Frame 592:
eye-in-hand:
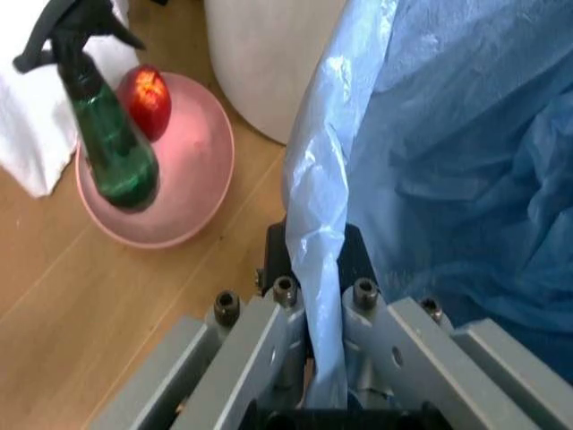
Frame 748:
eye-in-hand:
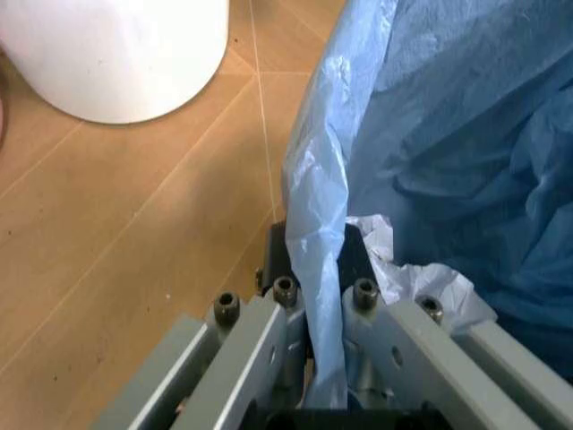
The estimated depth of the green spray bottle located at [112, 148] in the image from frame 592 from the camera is 0.327 metres.
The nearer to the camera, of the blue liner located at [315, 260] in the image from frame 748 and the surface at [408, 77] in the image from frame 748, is the blue liner located at [315, 260] in the image from frame 748.
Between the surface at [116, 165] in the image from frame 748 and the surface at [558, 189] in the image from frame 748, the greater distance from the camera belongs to the surface at [116, 165] in the image from frame 748.
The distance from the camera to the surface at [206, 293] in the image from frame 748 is 0.402 metres.
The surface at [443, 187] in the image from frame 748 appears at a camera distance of 0.221 metres.
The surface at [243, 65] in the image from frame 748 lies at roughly 0.530 metres from the camera.
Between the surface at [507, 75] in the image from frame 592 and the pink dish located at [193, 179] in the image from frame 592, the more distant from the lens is the pink dish located at [193, 179] in the image from frame 592.
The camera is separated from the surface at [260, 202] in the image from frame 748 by 0.455 metres.
